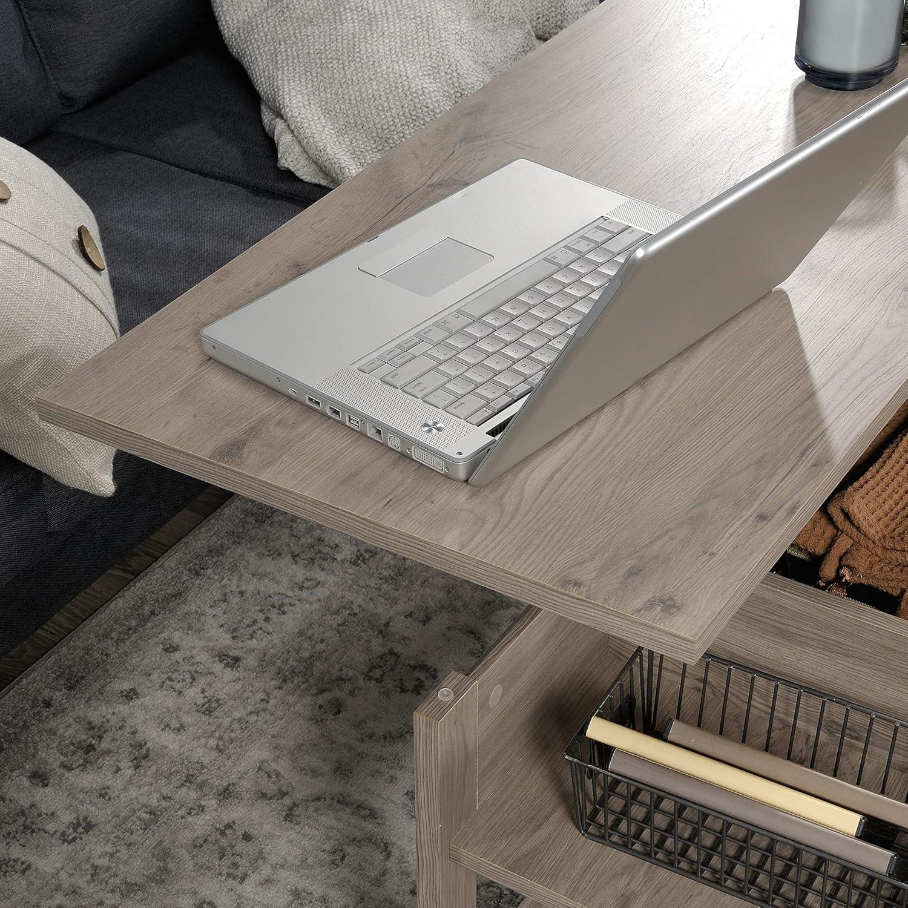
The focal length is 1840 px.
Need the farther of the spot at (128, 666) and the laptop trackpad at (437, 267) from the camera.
Between the spot at (128, 666) and the laptop trackpad at (437, 267), the more distant from the lens is the spot at (128, 666).
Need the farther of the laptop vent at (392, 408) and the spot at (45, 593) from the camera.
Between the laptop vent at (392, 408) and the spot at (45, 593), the more distant from the lens is the spot at (45, 593).
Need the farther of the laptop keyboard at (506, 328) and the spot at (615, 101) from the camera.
Between the laptop keyboard at (506, 328) and the spot at (615, 101), the more distant from the lens is the spot at (615, 101).
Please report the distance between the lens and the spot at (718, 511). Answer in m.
The estimated depth of the spot at (718, 511) from the camera is 1.22 m.
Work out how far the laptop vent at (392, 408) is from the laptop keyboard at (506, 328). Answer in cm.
A straight line from the laptop vent at (392, 408) to the laptop keyboard at (506, 328) would be 12 cm long.
